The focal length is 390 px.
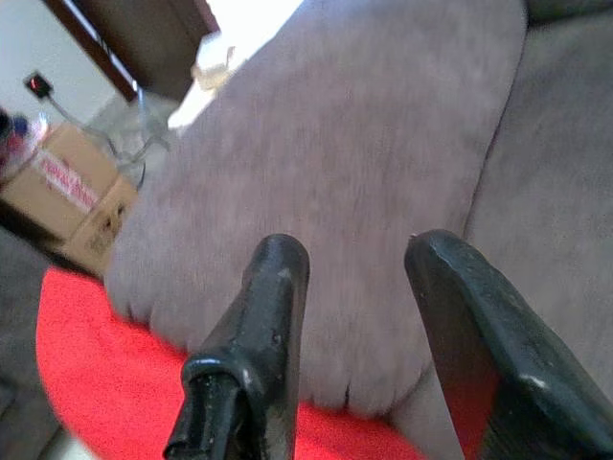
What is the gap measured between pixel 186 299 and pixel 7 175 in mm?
822

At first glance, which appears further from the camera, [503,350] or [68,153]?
[68,153]

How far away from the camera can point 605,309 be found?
26.3 centimetres

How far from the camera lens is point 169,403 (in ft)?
0.82

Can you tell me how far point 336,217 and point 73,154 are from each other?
0.91m

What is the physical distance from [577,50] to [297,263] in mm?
503

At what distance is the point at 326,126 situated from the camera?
11.62 inches

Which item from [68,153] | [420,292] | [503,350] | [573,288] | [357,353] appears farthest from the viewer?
[68,153]

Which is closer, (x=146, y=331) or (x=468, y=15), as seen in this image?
(x=146, y=331)

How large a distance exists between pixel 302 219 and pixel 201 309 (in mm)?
88

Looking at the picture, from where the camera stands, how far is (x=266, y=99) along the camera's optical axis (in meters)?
0.32

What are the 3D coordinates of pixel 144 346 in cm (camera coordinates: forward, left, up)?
(29.6, 12.4, -9.4)

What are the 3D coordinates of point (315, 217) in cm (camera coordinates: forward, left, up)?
(25.8, -0.7, 0.5)

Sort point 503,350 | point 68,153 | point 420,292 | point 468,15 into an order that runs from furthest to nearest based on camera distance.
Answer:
point 68,153 > point 468,15 > point 420,292 > point 503,350

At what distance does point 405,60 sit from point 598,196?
19.4cm

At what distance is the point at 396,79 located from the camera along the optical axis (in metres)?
0.33

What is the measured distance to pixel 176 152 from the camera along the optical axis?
328 millimetres

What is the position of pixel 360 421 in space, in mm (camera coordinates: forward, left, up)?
(267, -38, -137)

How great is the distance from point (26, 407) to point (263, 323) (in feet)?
3.19

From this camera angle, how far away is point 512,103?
0.42 m

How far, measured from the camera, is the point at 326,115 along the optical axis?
302 millimetres

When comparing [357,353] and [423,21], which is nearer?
[357,353]

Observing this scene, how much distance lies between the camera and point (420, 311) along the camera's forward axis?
9.7 centimetres
